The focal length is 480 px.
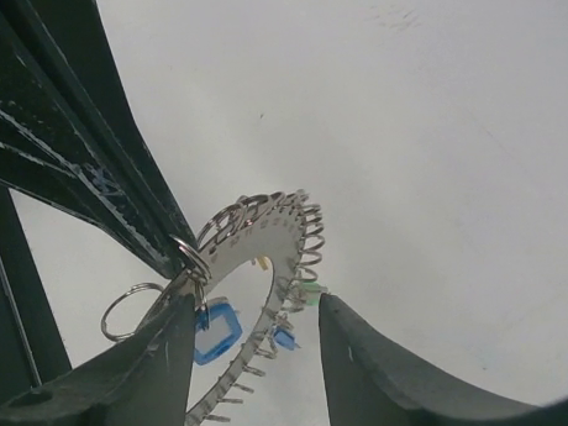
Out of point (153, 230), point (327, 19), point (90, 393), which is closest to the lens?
point (90, 393)

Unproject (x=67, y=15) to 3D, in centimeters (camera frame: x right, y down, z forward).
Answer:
(-4.9, -4.5, 11.1)

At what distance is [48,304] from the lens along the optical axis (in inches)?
17.12

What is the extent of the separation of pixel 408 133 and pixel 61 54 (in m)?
0.42

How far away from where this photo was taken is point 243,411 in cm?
37.5

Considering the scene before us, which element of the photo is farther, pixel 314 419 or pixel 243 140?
pixel 243 140

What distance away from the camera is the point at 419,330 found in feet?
1.30

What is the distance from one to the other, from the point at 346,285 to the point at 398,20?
0.32 meters

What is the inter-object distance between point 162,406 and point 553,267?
40.4 centimetres

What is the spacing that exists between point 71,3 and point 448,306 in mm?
368

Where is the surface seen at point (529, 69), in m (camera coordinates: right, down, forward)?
(0.249, -0.144, 0.511)

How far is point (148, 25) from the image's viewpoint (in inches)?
23.32

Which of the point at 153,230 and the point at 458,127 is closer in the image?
the point at 153,230

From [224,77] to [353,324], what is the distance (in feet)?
1.54

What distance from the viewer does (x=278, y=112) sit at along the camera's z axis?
0.51 m

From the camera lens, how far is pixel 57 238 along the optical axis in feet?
1.52

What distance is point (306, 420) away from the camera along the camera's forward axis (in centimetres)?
36.8

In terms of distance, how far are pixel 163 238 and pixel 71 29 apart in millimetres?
56

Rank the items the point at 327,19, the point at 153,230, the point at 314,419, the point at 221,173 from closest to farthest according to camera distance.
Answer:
the point at 153,230 < the point at 314,419 < the point at 221,173 < the point at 327,19

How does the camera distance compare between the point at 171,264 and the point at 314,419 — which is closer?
the point at 171,264

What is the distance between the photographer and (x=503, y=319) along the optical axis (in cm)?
39.4

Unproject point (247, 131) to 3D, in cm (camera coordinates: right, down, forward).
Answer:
(-3.8, -8.3, 50.5)

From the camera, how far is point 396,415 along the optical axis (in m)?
0.07
